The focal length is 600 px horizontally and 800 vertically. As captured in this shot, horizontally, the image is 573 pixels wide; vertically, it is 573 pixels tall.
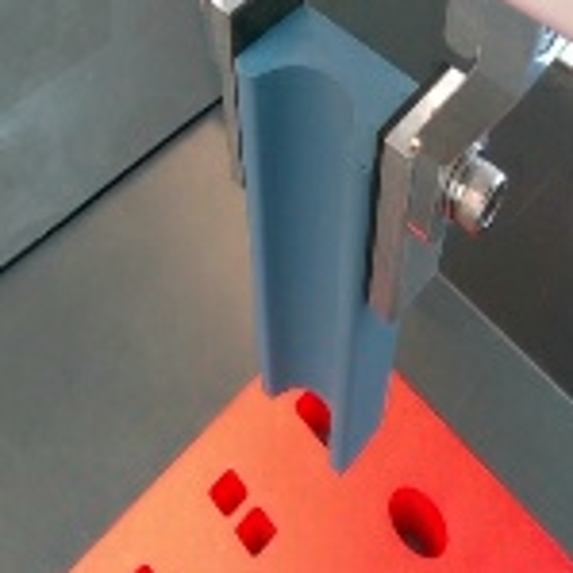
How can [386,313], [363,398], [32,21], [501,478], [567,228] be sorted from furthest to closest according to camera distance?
[32,21]
[501,478]
[567,228]
[363,398]
[386,313]

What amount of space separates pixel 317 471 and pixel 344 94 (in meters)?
0.257

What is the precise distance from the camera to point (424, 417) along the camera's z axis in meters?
0.369

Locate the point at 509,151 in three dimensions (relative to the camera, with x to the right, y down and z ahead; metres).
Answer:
(0.138, -0.062, 0.372)

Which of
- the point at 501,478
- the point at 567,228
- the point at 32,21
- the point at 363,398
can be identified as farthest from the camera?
the point at 32,21

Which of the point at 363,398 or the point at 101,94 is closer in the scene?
the point at 363,398

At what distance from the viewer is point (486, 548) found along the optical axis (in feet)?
1.079

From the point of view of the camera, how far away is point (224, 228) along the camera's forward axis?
1.697 feet

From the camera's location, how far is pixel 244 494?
36.3cm

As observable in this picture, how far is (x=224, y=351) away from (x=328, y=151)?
329 millimetres

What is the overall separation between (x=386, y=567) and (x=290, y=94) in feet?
0.819

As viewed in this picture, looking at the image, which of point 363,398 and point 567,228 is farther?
point 567,228

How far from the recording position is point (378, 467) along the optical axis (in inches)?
13.99

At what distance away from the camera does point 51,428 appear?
0.435m

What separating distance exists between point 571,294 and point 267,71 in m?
0.317

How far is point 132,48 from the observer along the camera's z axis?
560 millimetres

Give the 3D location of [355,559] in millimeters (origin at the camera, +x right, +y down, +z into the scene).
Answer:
(39, 115, 330)

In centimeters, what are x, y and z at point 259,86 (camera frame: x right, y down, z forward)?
(-0.6, -3.2, 13.2)

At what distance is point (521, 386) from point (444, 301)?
0.251ft

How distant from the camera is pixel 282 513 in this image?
34.5 cm

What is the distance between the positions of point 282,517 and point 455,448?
109 mm

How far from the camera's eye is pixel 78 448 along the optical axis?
1.400ft

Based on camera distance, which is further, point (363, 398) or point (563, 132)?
point (563, 132)
